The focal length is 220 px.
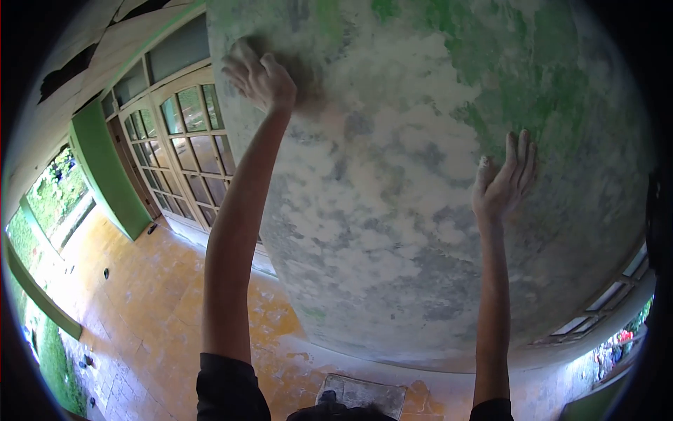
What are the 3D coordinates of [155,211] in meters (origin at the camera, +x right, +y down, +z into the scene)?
(-3.126, -0.163, 2.792)

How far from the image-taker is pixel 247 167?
0.255 m

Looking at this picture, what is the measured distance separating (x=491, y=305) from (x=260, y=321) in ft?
6.249

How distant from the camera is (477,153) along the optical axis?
26.9 centimetres

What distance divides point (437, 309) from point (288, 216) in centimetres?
55.7

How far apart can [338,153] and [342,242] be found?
9.38 inches

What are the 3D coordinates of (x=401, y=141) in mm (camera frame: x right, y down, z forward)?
(105, -124, 308)

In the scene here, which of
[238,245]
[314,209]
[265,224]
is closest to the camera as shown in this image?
[238,245]

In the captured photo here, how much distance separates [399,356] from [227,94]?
1543mm

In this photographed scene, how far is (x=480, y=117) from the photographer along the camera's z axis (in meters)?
0.232

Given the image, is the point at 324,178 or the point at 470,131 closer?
the point at 470,131

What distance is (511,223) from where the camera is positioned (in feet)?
1.066

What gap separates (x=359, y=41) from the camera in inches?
8.45

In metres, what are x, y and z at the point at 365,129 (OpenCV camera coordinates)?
(0.049, -0.142, 0.314)

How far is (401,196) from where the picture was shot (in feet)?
1.242

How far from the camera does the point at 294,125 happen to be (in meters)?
0.346

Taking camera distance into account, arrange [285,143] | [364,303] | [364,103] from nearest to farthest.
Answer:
[364,103] < [285,143] < [364,303]

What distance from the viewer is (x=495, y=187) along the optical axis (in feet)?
0.848

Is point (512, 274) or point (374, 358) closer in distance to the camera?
point (512, 274)

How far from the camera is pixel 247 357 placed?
0.209 metres

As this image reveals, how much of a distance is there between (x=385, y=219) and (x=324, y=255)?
0.748 feet

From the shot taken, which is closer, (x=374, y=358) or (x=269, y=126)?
(x=269, y=126)

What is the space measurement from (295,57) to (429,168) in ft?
0.914
